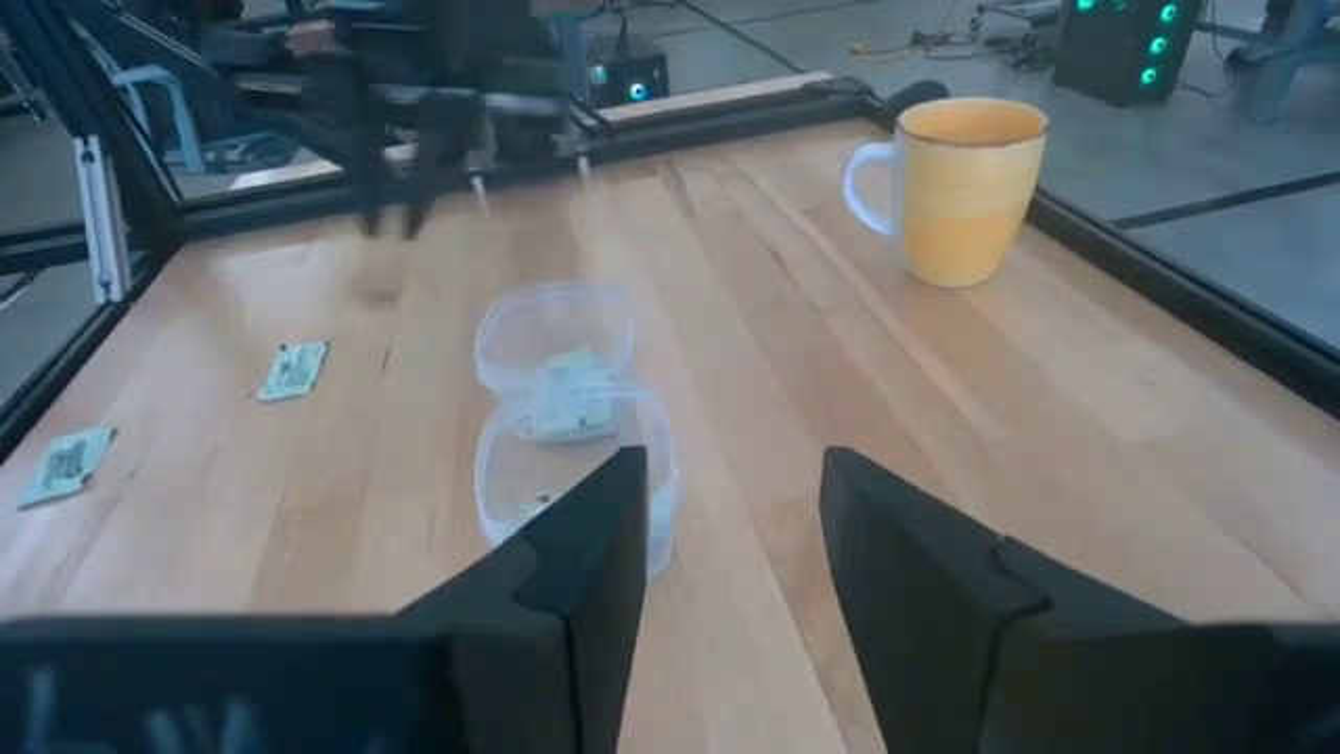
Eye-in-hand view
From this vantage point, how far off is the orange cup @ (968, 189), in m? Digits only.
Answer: 0.408
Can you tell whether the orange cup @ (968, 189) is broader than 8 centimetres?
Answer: Yes.
